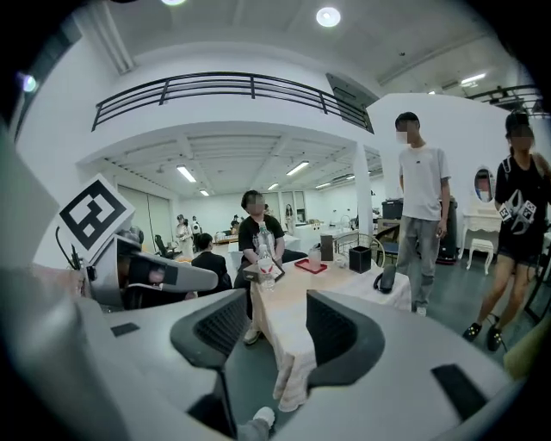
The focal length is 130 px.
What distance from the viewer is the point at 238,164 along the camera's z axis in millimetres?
3238

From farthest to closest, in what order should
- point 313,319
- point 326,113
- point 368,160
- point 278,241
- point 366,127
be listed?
point 368,160 > point 366,127 > point 326,113 > point 278,241 > point 313,319

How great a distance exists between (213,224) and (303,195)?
380.4cm

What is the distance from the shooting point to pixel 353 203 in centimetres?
445.9

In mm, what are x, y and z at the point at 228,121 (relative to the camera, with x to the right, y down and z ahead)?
(-623, -1345, 1398)

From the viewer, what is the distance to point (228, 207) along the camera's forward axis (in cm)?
507.2

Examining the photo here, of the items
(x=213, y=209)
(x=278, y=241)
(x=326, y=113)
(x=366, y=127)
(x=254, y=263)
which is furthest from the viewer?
(x=213, y=209)

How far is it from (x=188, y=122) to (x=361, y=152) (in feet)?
10.149

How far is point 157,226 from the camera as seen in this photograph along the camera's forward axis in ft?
11.799

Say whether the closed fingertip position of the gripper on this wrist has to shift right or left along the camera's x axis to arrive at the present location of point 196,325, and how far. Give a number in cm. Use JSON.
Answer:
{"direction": "left", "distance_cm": 3.4}

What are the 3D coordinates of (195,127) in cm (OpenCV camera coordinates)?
(-109.3, -128.8, 135.8)

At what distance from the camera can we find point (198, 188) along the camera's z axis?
14.140 ft

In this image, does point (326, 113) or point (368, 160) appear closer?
point (326, 113)

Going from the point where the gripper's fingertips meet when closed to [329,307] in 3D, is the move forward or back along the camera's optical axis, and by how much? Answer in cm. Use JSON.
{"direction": "back", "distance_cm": 3.5}

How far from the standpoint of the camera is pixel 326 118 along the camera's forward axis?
1953 mm

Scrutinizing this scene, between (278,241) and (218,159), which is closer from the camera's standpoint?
(278,241)

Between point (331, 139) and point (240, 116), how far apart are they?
1693mm

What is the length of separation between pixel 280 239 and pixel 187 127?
1.899 m

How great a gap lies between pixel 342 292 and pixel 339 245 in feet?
6.560

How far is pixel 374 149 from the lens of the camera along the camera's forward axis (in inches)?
97.45

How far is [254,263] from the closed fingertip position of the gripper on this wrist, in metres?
1.056

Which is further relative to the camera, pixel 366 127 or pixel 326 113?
pixel 366 127

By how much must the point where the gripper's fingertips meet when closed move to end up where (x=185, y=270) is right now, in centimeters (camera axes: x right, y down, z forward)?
(-8.6, -0.5, 0.8)

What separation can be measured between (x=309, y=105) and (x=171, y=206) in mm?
5532

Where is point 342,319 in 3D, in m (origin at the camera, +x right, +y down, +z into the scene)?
(0.038, 0.055, 0.060)

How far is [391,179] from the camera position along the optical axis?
2263 mm

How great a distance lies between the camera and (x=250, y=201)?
117.6cm
